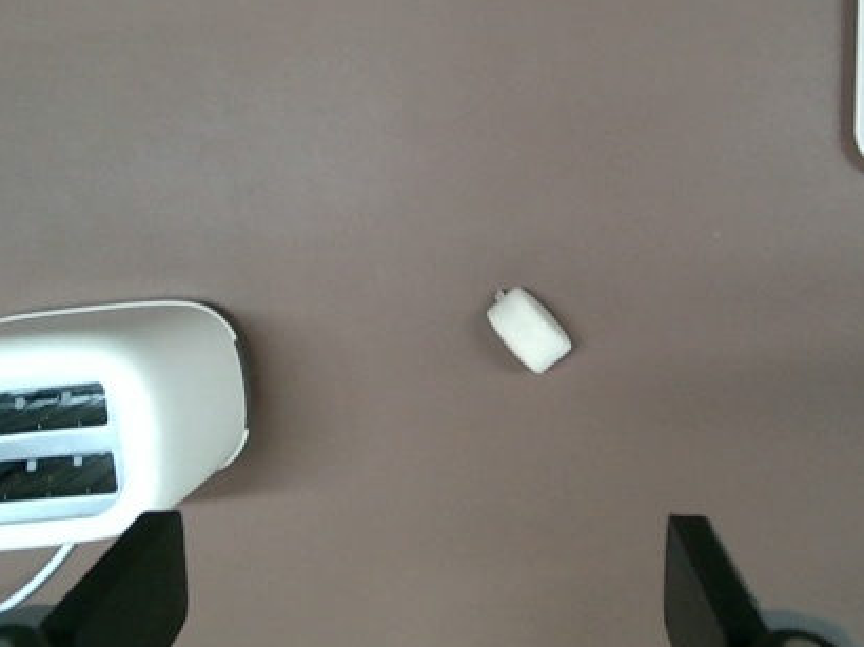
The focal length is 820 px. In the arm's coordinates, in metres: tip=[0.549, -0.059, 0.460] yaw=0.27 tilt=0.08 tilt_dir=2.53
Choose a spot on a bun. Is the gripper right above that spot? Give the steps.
Bun: pixel (527, 329)
Spot straight below the gripper: (495, 324)
Gap right in the picture: about 0.024 m
Gap up in the picture: about -0.004 m
Picture right, in the arm's axes = (cos(yaw), sin(yaw)) = (cos(0.27), sin(0.27)) = (0.964, 0.267)
Picture up, in the arm's axes = (-sin(yaw), cos(yaw)) = (-0.267, 0.964)
Move = gap right * picture right + gap up * picture up = 0.024 * (0.964, 0.267) + (-0.004) * (-0.267, 0.964) = (0.024, 0.003) m
New position = tip + move = (0.549, -0.059) + (0.024, 0.003) = (0.573, -0.056) m
Distance to move = sqrt(0.024^2 + 0.003^2) = 0.024 m
Lined up (within 0.02 m)? 0.024 >= 0.02, so no
